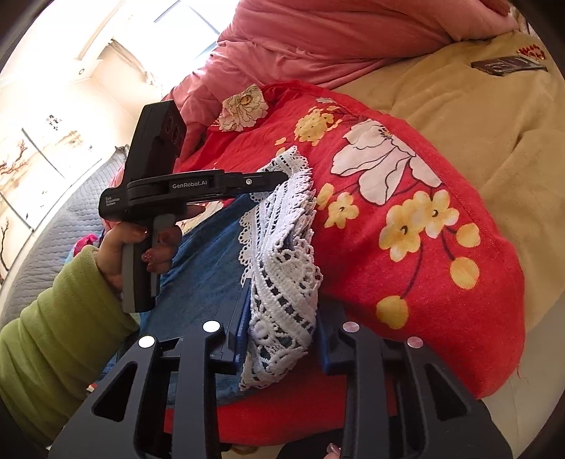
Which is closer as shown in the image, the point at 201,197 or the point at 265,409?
the point at 265,409

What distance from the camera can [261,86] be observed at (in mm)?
424

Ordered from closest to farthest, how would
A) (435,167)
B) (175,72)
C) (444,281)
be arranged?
(444,281) → (435,167) → (175,72)

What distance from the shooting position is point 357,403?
1.60 inches

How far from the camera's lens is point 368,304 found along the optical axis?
0.292 feet

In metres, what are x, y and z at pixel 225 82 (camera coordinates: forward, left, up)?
(0.457, 0.149, 0.390)

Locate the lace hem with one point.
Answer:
(282, 247)

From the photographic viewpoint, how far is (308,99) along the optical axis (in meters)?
0.334

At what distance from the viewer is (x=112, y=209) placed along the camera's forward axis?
142mm

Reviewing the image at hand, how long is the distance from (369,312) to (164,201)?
0.506 feet

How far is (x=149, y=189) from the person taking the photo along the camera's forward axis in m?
0.142

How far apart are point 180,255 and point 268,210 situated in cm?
14.3

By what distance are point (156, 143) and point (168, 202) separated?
62 mm

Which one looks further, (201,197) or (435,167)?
(201,197)

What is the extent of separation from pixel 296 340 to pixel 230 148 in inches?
18.36

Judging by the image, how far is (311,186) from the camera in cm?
14.5

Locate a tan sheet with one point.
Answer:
(476, 117)

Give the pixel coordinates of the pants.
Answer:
[208, 268]

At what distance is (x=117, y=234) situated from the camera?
155 mm

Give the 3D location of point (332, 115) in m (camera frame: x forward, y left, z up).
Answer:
(0.242, -0.066, 0.147)
